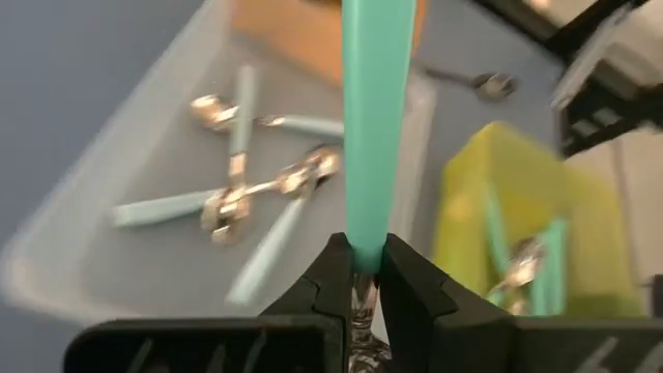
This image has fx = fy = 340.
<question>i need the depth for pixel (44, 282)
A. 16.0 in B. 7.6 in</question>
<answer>B</answer>
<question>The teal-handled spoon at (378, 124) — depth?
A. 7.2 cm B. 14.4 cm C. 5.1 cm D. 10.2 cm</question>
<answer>A</answer>
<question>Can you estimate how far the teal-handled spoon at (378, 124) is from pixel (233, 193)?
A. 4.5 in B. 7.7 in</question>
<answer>B</answer>
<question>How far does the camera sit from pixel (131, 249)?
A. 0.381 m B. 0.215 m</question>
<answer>B</answer>
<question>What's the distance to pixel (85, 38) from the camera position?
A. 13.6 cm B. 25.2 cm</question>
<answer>B</answer>
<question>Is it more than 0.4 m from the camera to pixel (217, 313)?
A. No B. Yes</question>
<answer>A</answer>
